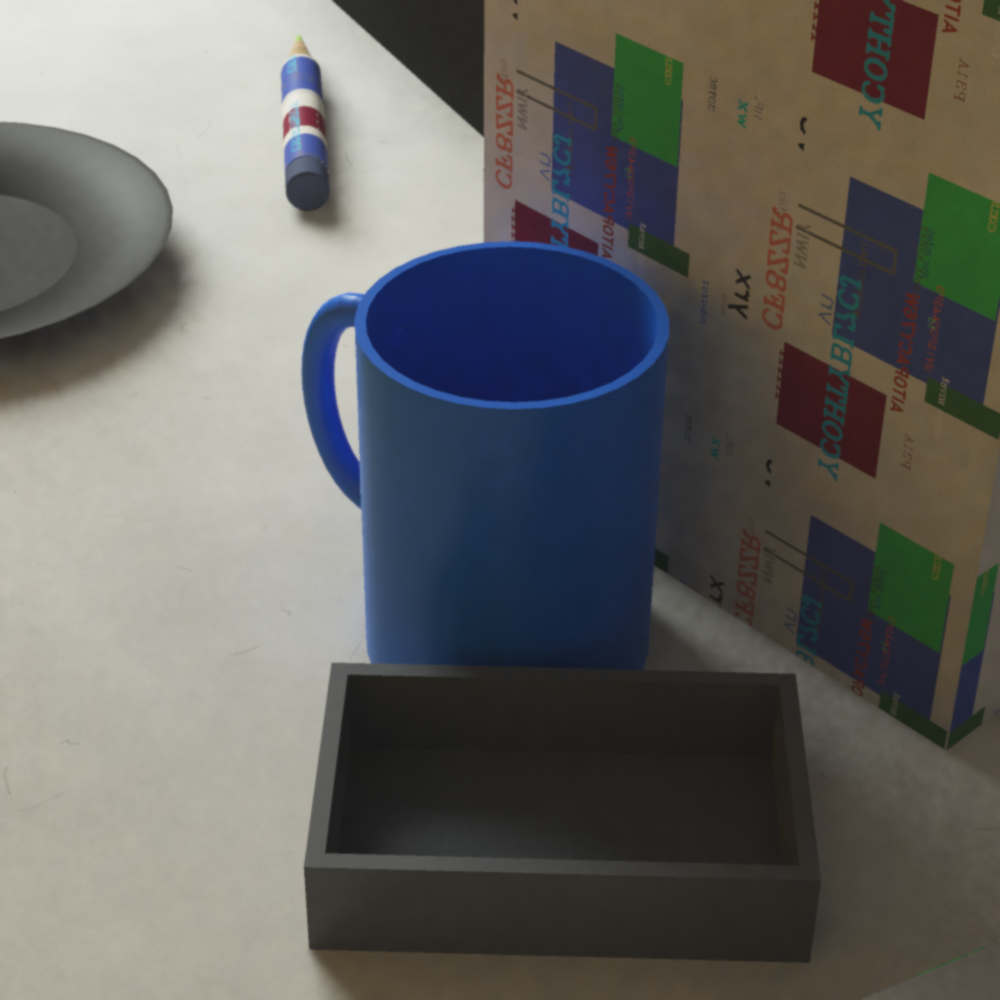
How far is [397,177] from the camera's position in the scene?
0.880 m

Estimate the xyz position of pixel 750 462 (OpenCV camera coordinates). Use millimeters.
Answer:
(71, -11, 625)

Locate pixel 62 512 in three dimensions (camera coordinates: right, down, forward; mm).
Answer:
(-139, 4, 699)

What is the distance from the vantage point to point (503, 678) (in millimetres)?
592

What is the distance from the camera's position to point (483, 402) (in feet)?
1.819

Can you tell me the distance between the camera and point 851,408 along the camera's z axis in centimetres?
58.5

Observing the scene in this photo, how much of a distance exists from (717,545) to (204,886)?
18.5cm

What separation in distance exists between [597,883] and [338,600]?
0.527 feet

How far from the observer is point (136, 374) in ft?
2.505

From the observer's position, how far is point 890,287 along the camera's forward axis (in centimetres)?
55.6

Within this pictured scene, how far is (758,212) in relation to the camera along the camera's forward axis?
1.905 ft

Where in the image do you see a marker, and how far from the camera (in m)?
(304,130), 0.874 m

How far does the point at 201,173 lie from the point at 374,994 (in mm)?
433

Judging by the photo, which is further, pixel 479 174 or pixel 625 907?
pixel 479 174

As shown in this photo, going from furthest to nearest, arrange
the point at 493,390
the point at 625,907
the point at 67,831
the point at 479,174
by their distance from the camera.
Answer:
the point at 479,174, the point at 493,390, the point at 67,831, the point at 625,907

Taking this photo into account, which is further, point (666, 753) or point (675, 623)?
point (675, 623)

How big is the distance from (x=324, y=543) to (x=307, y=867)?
17.0cm

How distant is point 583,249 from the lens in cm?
64.1

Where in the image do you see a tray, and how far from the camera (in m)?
(563, 801), 0.592 m
